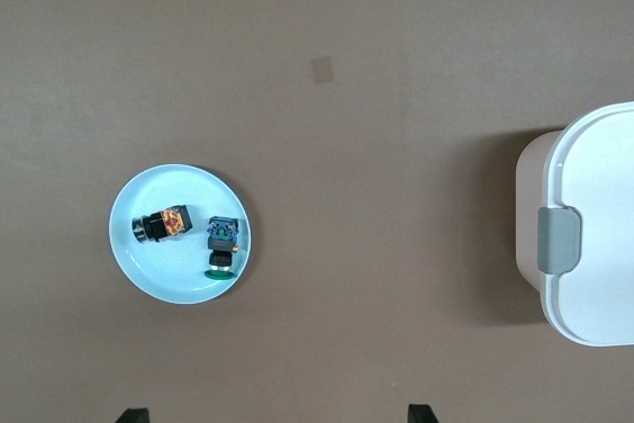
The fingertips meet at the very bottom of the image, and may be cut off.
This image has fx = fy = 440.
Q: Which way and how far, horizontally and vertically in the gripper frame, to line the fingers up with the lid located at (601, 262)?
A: 28.8 cm right / 2.9 cm up.
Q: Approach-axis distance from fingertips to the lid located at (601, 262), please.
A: ~25.0 cm.
